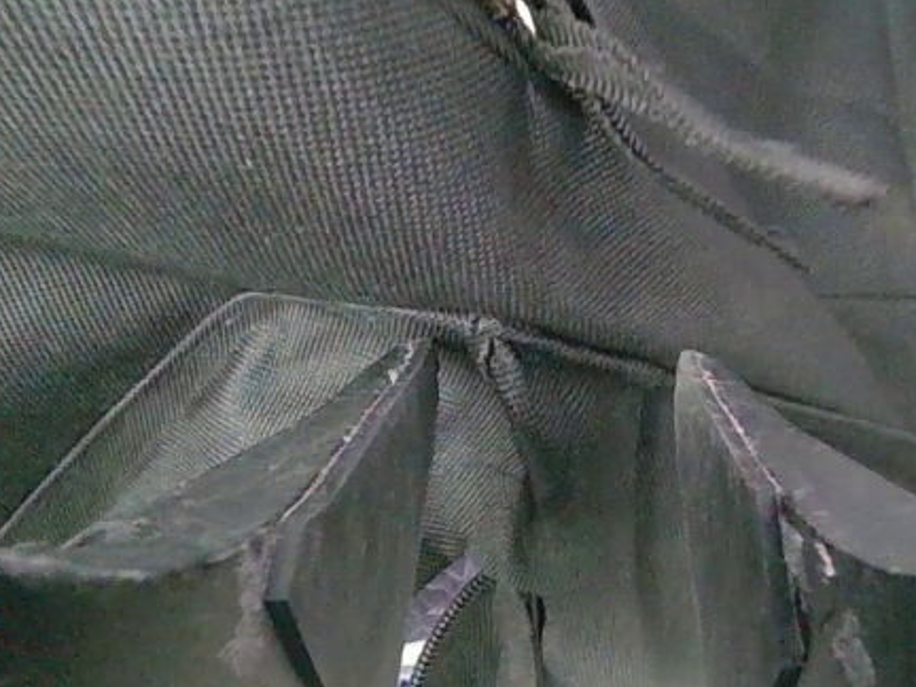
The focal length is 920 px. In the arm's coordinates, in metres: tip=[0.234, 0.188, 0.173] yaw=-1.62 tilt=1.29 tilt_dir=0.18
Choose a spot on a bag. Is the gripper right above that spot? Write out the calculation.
Bag: pixel (223, 75)
Going straight down, the gripper lands at: (901, 468)
Offset right in the image ~ 0.002 m
Offset up in the image ~ 0.024 m
Image right, in the arm's axes = (cos(yaw), sin(yaw)) = (cos(-1.62), sin(-1.62)) = (-0.049, -0.999)
Image up, in the arm's axes = (-sin(yaw), cos(yaw)) = (0.999, -0.049)
Move = offset right * image right + offset up * image up = 0.002 * (-0.049, -0.999) + 0.024 * (0.999, -0.049) = (0.024, -0.003) m
Goal = tip + move = (0.234, 0.188) + (0.024, -0.003) = (0.258, 0.185) m
Length of the move = sqrt(0.024**2 + (-0.003)**2) = 0.024 m
Lined up (within 0.02 m)? 0.024 >= 0.02, so no
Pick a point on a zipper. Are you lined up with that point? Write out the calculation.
Zipper: pixel (480, 584)
Going straight down, the gripper lands at: (901, 468)
Offset right in the image ~ -0.044 m
Offset up in the image ~ -0.033 m
Image right, in the arm's axes = (cos(yaw), sin(yaw)) = (cos(-1.62), sin(-1.62)) = (-0.049, -0.999)
Image up, in the arm's axes = (-sin(yaw), cos(yaw)) = (0.999, -0.049)
Move = offset right * image right + offset up * image up = -0.044 * (-0.049, -0.999) + (-0.033) * (0.999, -0.049) = (-0.031, 0.046) m
Goal = tip + move = (0.234, 0.188) + (-0.031, 0.046) = (0.203, 0.234) m
Length of the move = sqrt((-0.031)**2 + 0.046**2) = 0.055 m
Lined up (within 0.02 m)? 0.055 >= 0.02, so no
